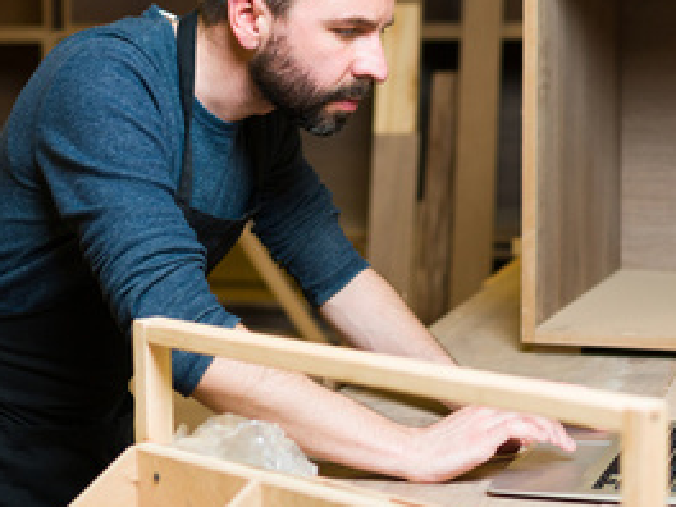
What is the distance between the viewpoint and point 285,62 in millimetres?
1627

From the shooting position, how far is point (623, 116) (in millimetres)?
2235

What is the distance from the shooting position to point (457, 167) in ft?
11.5

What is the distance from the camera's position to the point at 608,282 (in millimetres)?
2150

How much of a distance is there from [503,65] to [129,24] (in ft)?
7.72

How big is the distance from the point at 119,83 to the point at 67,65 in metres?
0.07

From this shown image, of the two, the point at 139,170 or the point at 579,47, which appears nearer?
the point at 139,170

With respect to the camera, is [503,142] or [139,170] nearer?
[139,170]

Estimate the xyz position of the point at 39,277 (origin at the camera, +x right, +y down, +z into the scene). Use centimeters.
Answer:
(-34, 3, 170)

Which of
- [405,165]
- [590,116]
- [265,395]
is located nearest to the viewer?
[265,395]

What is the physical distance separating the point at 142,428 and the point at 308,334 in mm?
2473

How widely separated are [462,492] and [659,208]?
1058mm

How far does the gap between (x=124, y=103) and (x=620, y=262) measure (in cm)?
103

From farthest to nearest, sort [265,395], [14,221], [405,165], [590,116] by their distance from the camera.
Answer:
[405,165], [590,116], [14,221], [265,395]

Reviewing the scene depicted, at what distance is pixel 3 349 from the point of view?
1.73 m

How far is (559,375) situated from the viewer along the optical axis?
1.68m

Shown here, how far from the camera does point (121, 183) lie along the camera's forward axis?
4.73 ft

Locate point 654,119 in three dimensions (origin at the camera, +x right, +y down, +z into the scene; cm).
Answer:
(49, -21, 223)

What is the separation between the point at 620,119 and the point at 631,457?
55.8 inches

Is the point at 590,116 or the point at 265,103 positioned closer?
the point at 265,103

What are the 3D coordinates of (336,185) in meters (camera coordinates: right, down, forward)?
(0.00, -0.19, 4.06)

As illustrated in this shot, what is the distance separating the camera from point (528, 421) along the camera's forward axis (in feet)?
4.57

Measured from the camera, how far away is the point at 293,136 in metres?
1.85
